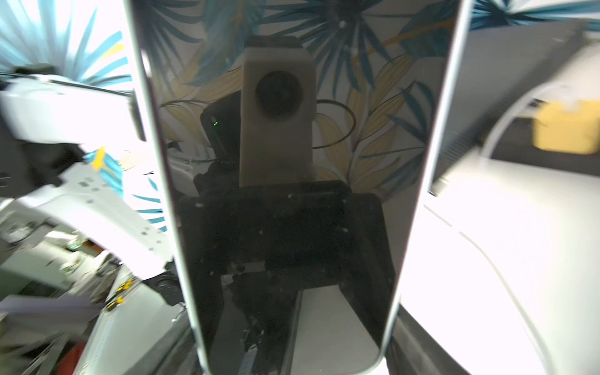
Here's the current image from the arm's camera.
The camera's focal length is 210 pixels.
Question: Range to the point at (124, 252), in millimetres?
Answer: roughly 332 millimetres

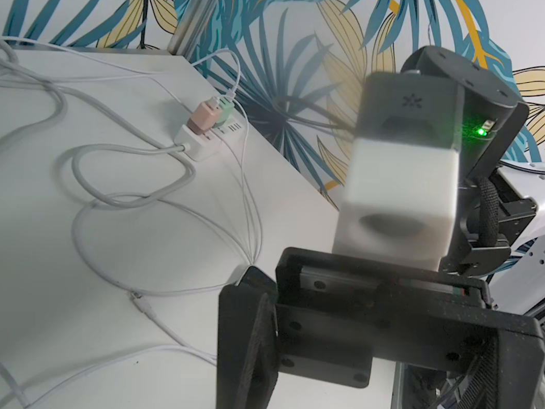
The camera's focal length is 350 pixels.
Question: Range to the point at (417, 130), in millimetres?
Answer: roughly 93 millimetres

